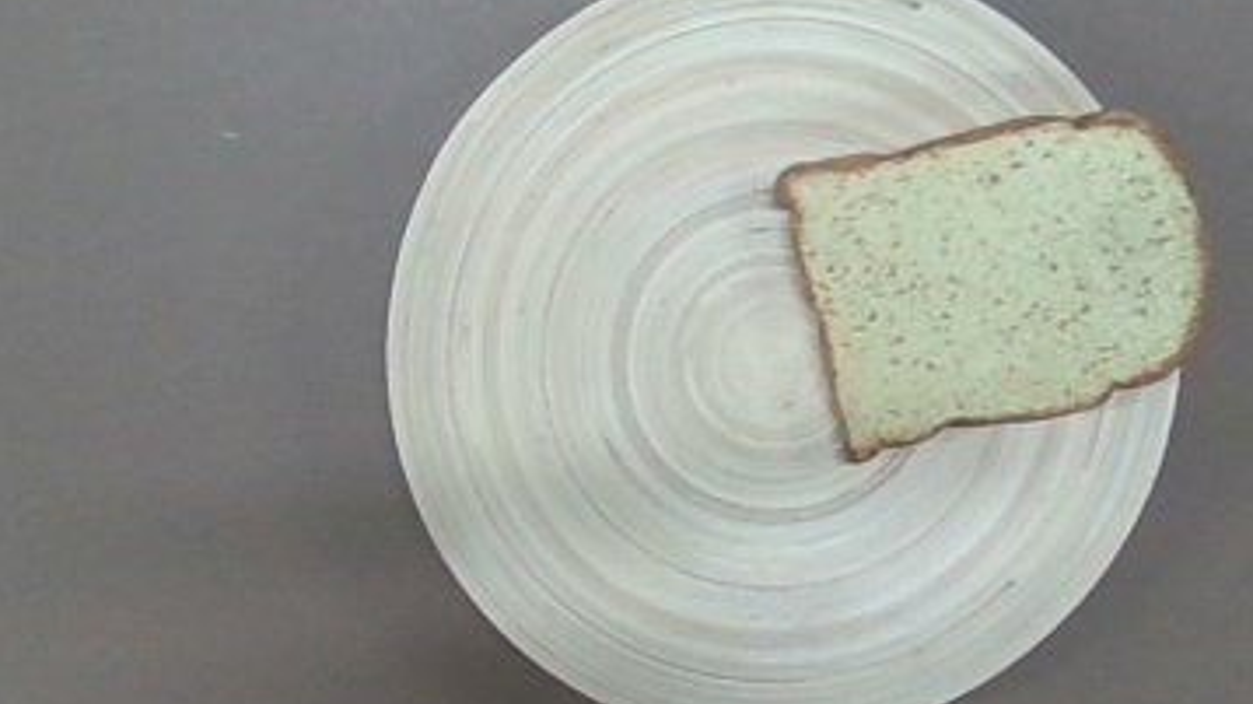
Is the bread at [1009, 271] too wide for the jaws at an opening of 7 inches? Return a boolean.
False
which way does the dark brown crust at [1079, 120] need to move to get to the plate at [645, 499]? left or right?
Left.
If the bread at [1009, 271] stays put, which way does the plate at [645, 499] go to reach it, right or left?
Right.
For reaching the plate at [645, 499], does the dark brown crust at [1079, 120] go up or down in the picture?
Down.
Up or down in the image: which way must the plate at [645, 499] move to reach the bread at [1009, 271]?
Up.
